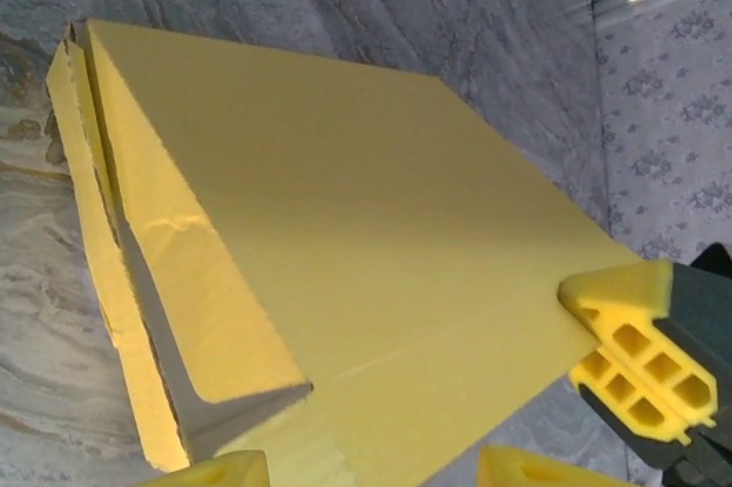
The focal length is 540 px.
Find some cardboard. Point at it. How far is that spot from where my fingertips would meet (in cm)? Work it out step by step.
Where the fingertips would meet: at (369, 476), depth ≈ 9.3 cm
Cardboard: at (332, 231), depth ≈ 15.6 cm
Ahead = object depth − fingertip depth = 15.6 − 9.3 = 6.3 cm
Right of the fingertips ≈ -1.0 cm
Down from the fingertips ≈ -4.7 cm
Distance = √(ahead² + right² + down²) = √(6.3² + (-1.0)² + (-4.7)²) = 7.9 cm
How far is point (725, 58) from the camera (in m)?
0.669
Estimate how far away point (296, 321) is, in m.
0.128
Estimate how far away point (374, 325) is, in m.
0.139
